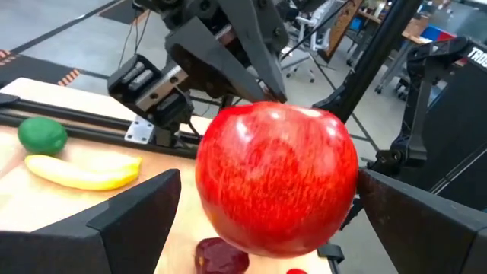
[request] The apple: how wide? Round it.
[reply] 3 inches
[request] distance camera the apple
Round it.
[reply] 3 inches
